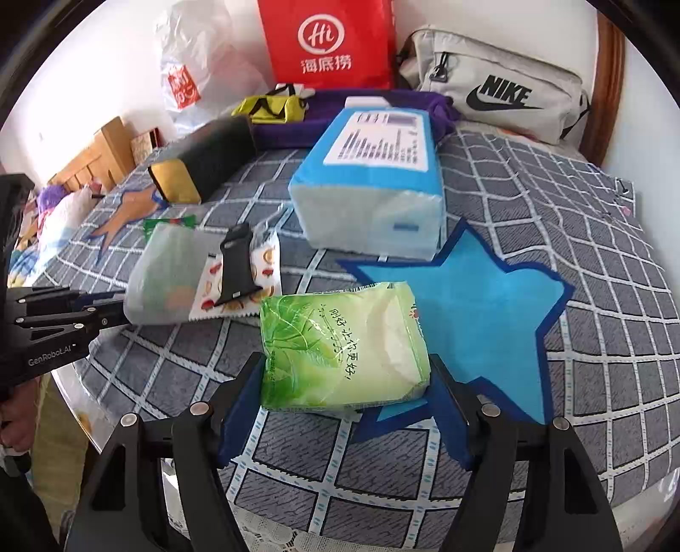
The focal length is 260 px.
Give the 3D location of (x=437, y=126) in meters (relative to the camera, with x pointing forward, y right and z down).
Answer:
(0.220, 0.094, -0.167)

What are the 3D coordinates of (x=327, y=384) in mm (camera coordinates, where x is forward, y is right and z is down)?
(104, -7, 40)

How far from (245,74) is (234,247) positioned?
1.452 ft

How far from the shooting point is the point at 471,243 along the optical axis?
174 mm

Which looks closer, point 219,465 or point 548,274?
point 219,465

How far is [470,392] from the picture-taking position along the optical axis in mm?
81

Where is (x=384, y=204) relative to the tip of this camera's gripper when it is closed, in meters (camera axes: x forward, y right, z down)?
(0.010, 0.021, -0.084)

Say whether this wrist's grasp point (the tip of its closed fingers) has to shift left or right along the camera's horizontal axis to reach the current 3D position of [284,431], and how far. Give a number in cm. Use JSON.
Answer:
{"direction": "left", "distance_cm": 3.1}

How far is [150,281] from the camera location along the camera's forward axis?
0.147 meters

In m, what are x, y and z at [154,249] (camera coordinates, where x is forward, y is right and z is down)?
(0.159, -0.145, -0.030)

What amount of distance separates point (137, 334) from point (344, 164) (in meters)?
0.195

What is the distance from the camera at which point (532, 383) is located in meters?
0.108

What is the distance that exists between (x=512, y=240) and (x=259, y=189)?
23.4cm

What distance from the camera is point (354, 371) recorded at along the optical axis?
0.347 feet

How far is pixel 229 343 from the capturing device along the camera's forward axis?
0.146 metres

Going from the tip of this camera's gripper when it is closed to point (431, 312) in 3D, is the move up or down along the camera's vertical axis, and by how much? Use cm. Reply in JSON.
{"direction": "up", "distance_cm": 2.3}

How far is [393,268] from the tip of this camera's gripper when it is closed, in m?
0.067

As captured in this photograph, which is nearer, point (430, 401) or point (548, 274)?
point (430, 401)

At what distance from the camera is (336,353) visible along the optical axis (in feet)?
0.359

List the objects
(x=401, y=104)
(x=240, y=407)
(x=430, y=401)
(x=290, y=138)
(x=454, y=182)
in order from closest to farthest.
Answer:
(x=240, y=407) → (x=430, y=401) → (x=454, y=182) → (x=290, y=138) → (x=401, y=104)

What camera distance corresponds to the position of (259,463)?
0.102 m

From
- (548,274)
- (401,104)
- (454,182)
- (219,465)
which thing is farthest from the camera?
(401,104)

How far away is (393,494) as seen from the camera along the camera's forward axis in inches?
3.46

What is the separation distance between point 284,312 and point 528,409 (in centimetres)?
13.6

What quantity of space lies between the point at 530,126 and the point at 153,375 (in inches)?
23.20

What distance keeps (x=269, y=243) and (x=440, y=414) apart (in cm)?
15.2

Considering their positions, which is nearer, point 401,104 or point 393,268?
point 393,268
